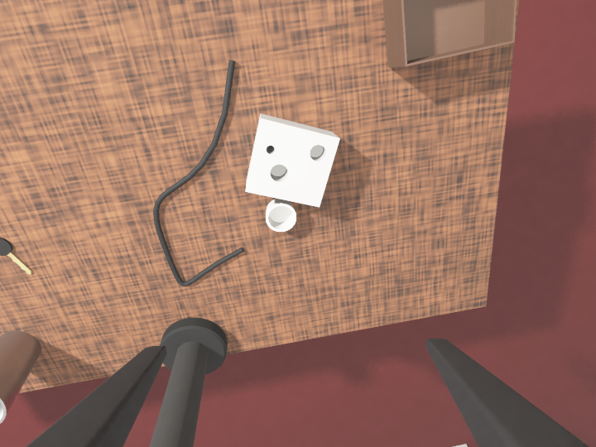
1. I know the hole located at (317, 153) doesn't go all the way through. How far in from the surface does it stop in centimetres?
1.7
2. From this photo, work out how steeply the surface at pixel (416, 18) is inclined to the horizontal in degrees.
0
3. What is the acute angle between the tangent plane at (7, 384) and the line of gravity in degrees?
7
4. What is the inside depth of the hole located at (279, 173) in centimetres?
2.0
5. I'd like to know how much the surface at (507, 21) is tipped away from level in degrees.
90
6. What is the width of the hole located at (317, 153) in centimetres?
1.7
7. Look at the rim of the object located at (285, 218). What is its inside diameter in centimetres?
3.0
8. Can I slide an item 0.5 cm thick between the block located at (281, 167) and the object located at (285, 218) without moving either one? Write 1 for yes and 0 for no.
1
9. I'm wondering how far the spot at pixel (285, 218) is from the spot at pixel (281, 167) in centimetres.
7.3
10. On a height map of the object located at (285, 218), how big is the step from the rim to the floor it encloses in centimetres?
1.9
